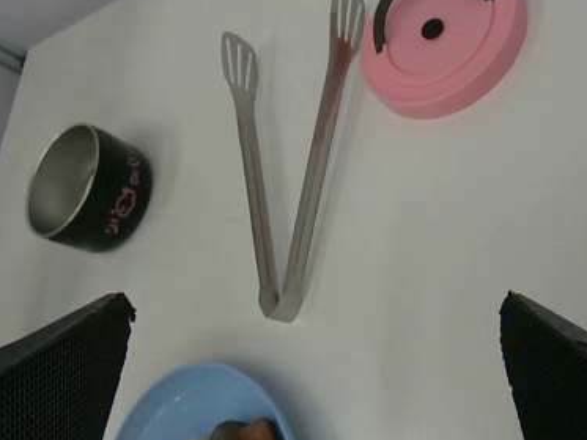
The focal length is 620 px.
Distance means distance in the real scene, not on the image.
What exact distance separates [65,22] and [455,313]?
0.771 metres

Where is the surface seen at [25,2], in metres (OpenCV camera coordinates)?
(-0.371, -0.303, 0.871)

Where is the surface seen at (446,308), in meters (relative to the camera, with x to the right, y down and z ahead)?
(0.093, 0.054, 0.372)

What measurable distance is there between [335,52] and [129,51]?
350mm

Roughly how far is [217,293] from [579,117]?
0.301 m

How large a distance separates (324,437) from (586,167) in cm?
23.2

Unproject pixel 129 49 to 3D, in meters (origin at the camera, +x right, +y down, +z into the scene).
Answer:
(-0.195, -0.204, 0.747)

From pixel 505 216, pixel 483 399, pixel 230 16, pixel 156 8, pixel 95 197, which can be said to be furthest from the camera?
pixel 156 8

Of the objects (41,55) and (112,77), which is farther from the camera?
(41,55)

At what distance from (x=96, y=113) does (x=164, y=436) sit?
1.372ft

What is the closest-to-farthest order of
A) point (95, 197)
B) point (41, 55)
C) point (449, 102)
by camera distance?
point (449, 102) < point (95, 197) < point (41, 55)

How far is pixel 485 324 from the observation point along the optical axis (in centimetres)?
35.3

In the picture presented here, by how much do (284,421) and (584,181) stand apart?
0.236 meters

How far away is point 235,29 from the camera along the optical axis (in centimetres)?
61.8

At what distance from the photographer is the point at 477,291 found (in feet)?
1.189

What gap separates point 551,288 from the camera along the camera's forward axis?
335 millimetres

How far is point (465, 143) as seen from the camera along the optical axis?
1.319 ft

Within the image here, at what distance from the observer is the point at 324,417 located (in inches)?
15.81

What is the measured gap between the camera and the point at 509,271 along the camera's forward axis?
1.162 feet

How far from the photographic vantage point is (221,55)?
571mm

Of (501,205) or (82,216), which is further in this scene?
(82,216)

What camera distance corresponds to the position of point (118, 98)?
2.372 feet

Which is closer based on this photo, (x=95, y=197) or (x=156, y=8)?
(x=95, y=197)
